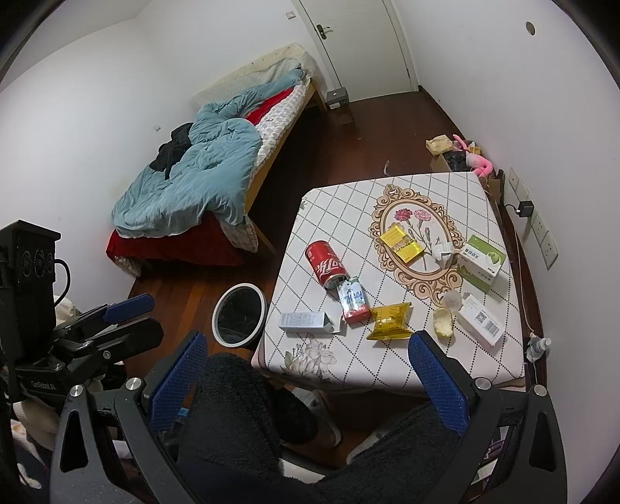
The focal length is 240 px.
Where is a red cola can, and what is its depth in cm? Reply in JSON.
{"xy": [325, 264], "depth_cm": 50.0}
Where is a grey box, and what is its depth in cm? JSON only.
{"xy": [304, 321], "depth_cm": 47.5}
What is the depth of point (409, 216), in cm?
55.6
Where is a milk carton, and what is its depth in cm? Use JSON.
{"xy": [352, 300], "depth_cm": 46.4}
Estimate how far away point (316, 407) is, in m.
0.719
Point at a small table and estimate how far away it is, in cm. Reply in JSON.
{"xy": [465, 193], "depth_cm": 52.0}
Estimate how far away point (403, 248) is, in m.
0.502
